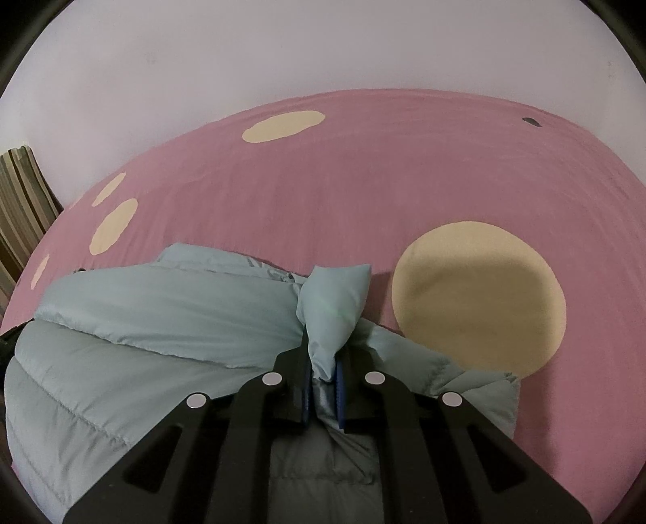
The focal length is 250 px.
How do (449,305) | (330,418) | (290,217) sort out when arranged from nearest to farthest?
(330,418)
(449,305)
(290,217)

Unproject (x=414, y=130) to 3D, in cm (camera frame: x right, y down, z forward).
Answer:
(8.5, -13.7, 19.8)

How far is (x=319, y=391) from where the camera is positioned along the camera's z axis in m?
0.08

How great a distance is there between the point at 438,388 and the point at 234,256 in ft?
0.42

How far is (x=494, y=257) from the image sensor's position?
0.11 m

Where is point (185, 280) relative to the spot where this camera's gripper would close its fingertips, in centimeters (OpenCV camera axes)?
(-8.8, -3.1, 0.3)

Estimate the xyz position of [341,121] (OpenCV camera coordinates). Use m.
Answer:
(0.016, -0.164, 0.231)

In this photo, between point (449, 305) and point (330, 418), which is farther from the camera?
point (449, 305)

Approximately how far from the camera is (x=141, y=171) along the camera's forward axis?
0.995ft

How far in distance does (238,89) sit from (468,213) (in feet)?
1.49

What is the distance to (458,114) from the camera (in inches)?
8.75

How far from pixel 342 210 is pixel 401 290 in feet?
0.20

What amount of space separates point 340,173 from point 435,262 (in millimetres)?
97

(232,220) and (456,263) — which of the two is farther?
(232,220)

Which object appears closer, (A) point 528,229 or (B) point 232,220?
(A) point 528,229

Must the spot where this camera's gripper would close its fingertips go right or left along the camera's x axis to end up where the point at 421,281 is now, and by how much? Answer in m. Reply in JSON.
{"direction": "right", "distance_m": 0.043}

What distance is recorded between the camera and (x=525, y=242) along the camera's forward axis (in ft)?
0.35

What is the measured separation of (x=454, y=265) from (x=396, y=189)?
6.6cm

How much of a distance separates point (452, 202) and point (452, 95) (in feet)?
1.00

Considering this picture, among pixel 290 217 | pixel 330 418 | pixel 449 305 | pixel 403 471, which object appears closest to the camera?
pixel 403 471

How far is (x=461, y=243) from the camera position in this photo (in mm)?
114

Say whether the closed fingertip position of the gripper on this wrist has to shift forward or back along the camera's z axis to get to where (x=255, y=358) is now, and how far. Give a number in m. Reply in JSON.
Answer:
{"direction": "back", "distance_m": 0.028}

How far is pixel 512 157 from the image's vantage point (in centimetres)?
15.9

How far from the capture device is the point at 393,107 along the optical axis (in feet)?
0.80

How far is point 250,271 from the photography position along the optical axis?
0.13 m

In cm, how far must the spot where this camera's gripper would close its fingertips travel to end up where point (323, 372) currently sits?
4.6

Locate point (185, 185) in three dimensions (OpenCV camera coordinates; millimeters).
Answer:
(-145, -88, 210)
